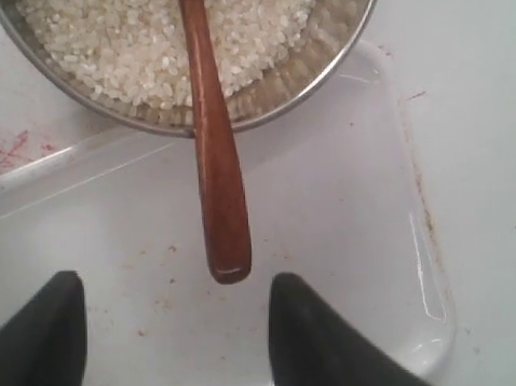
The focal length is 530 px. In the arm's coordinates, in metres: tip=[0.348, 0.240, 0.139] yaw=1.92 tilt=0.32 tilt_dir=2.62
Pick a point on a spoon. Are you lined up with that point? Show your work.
Spoon: pixel (216, 174)
Where the gripper would land: (105, 218)
Offset right in the image ≈ 0.028 m
Offset up in the image ≈ 0.029 m
Image right, in the arm's axes = (cos(yaw), sin(yaw)) = (cos(1.92), sin(1.92)) = (-0.342, 0.940)
Image up, in the arm's axes = (-sin(yaw), cos(yaw)) = (-0.940, -0.342)
Move = offset right * image right + offset up * image up = 0.028 * (-0.342, 0.940) + 0.029 * (-0.940, -0.342) = (-0.037, 0.016) m
Target = tip + move = (0.348, 0.240) + (-0.037, 0.016) = (0.311, 0.256) m
Length of the move = sqrt((-0.037)^2 + 0.016^2) = 0.040 m
Lined up (within 0.02 m)? 0.040 >= 0.02, so no
